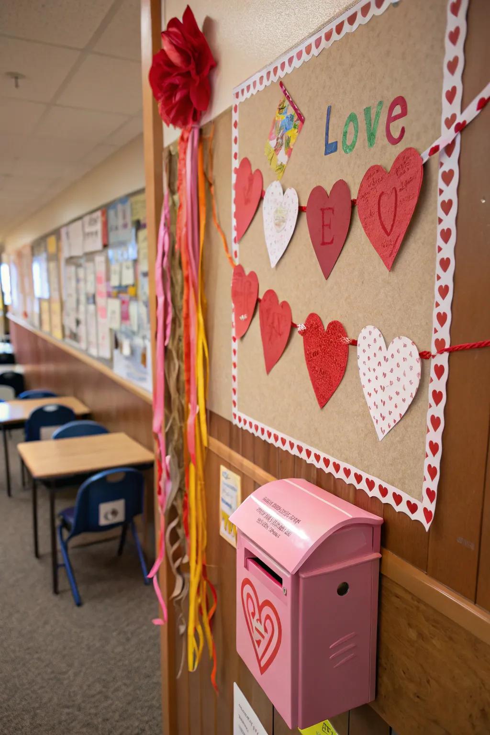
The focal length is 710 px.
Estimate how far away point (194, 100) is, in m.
1.60
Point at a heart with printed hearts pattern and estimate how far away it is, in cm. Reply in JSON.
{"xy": [386, 376], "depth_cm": 113.2}
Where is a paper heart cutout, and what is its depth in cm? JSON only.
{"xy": [389, 202], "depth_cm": 110.0}
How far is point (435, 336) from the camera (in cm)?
103.8
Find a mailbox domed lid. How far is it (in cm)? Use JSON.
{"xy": [295, 519], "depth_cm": 121.6}
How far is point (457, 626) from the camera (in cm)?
105.0
